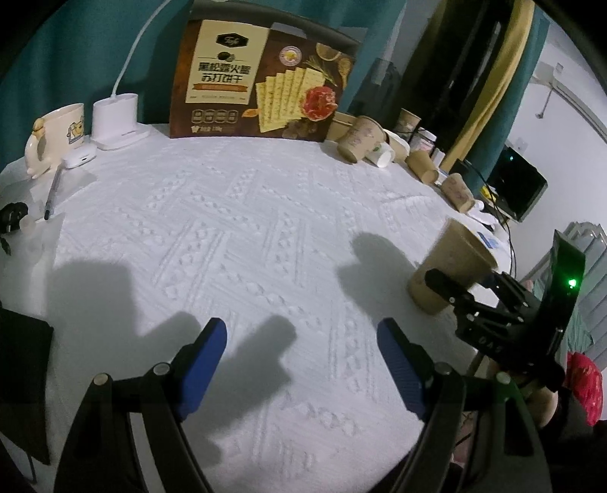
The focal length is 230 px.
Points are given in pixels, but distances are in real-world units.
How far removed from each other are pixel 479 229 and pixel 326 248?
0.498 m

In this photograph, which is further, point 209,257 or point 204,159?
point 204,159

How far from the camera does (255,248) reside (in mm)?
210

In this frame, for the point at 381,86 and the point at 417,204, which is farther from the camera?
the point at 381,86

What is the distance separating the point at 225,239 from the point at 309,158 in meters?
0.261

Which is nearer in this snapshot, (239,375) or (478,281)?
(239,375)

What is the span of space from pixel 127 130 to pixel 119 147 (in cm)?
5.2

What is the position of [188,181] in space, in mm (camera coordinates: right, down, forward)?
(-135, -93, 248)

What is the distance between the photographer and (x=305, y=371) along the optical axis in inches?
5.81

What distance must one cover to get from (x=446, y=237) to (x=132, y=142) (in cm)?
45.5

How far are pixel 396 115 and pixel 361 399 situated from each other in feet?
4.615

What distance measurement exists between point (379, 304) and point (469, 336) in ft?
0.304

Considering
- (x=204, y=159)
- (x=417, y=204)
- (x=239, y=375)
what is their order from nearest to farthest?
(x=239, y=375), (x=204, y=159), (x=417, y=204)

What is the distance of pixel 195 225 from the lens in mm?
205

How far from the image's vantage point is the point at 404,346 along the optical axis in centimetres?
8.8

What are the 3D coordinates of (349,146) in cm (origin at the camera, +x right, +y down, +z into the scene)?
(9.2, -21.0, 39.8)

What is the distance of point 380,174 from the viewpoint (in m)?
0.453

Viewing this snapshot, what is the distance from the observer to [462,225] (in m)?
0.206

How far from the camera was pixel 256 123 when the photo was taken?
375 millimetres

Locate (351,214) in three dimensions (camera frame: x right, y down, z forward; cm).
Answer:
(6.8, -5.8, 30.3)

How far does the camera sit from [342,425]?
4.96 inches

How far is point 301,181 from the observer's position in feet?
1.062

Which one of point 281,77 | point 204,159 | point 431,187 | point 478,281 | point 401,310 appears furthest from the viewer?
point 431,187
